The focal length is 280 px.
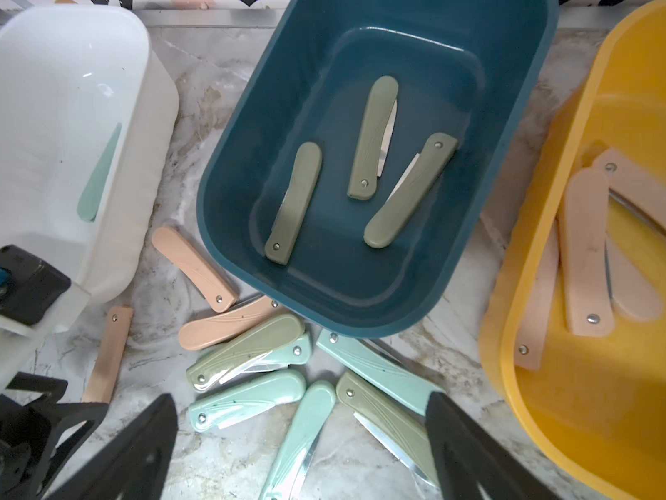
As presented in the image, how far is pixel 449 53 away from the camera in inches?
9.60

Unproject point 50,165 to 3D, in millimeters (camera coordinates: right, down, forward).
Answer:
(-301, -84, 267)

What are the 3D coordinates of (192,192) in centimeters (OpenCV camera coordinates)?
(-13.4, -5.1, 25.3)

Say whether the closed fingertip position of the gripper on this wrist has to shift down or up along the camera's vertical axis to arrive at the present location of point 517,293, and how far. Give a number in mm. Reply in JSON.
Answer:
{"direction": "up", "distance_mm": 29}

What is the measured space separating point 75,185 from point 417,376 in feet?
1.193

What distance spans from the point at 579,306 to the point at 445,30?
0.212 m

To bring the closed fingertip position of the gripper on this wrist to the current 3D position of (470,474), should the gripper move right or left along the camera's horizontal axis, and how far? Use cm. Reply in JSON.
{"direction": "right", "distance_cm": 4.6}

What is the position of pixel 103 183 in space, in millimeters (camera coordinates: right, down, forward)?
(-232, -63, 259)

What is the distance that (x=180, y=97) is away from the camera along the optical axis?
27.1 cm

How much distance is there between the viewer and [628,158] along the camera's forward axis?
0.212m

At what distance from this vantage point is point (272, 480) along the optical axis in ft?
0.657

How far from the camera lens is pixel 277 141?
0.237 m

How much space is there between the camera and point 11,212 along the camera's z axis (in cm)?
24.1

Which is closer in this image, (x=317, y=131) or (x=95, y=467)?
(x=95, y=467)

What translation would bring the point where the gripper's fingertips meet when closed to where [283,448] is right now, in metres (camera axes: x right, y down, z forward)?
(-0.027, 0.085, 0.108)

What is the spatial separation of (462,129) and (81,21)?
1.157 ft

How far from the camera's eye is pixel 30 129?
24.9 centimetres

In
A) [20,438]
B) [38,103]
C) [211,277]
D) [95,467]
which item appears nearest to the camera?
[95,467]

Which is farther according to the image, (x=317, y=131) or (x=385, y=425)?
(x=317, y=131)

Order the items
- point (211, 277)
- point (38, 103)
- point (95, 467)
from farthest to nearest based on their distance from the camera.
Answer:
point (38, 103)
point (211, 277)
point (95, 467)

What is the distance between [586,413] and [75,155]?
48.0 centimetres

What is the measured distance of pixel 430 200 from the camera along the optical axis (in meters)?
0.227

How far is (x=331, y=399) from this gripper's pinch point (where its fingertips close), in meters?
0.122

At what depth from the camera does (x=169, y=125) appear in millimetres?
251

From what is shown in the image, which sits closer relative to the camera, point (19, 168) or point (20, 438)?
point (20, 438)

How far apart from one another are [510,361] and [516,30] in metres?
0.196

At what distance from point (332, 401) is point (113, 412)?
0.195 meters
